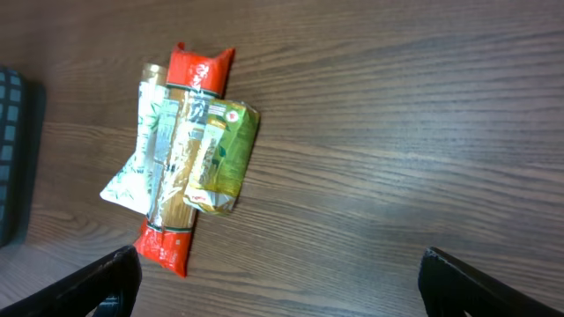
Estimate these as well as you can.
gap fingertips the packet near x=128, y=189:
382 mm
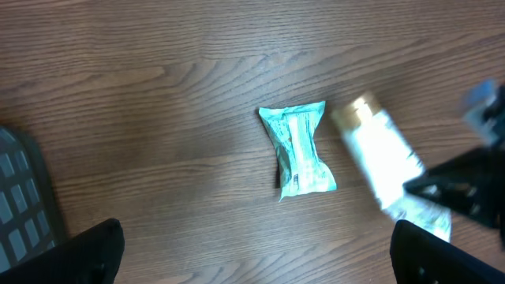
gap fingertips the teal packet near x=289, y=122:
254 mm
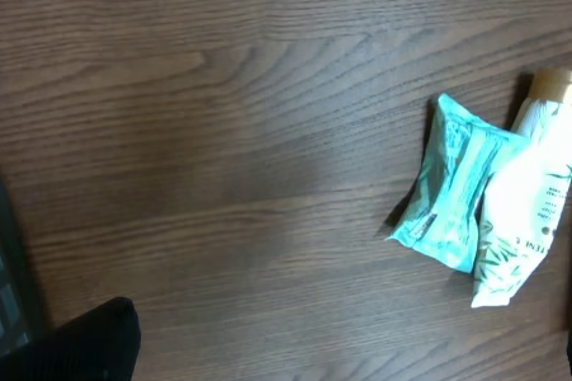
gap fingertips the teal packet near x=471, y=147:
256 mm
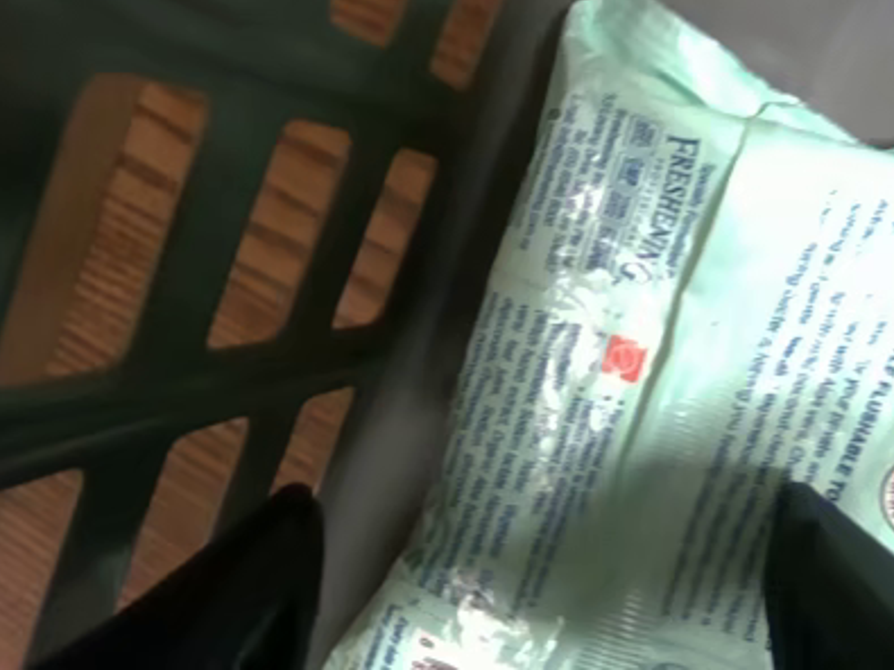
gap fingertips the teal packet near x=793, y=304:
45 mm
